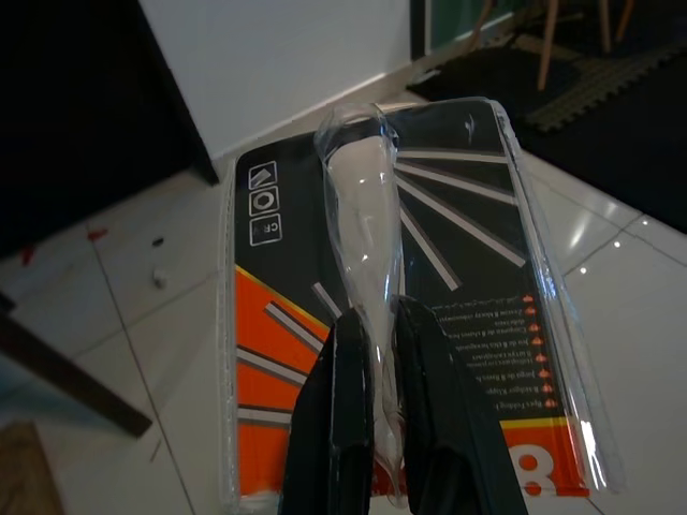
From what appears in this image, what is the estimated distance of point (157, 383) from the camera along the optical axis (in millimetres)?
933

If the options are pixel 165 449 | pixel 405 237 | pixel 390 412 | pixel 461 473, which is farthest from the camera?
pixel 165 449

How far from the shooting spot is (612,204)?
3.749ft

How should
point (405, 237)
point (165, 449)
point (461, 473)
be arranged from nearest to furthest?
point (461, 473)
point (405, 237)
point (165, 449)

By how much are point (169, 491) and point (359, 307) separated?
0.86 meters

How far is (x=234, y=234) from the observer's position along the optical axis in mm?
139

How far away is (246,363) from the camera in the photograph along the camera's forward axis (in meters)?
0.12

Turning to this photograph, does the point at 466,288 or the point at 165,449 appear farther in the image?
the point at 165,449

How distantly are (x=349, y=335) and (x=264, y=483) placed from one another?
0.04 metres

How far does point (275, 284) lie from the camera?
13.0cm

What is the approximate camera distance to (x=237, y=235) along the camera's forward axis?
13.9 centimetres

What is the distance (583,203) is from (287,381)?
4.061 ft

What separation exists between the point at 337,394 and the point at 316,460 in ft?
0.04

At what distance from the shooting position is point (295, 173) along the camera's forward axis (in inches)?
5.93

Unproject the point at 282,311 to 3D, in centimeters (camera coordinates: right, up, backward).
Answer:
(-1.7, -1.7, -12.5)

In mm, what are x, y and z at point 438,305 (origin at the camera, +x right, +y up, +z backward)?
(26, -14, -117)

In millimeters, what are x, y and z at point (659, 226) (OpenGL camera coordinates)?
(783, 63, -1068)

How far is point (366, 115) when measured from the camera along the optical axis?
14.9 centimetres

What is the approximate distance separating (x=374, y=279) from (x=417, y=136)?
62 millimetres

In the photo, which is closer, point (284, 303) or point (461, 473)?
point (461, 473)

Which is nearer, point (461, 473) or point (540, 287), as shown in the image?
point (461, 473)

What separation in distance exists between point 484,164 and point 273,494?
11.1cm

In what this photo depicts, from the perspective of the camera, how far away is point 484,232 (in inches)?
4.96
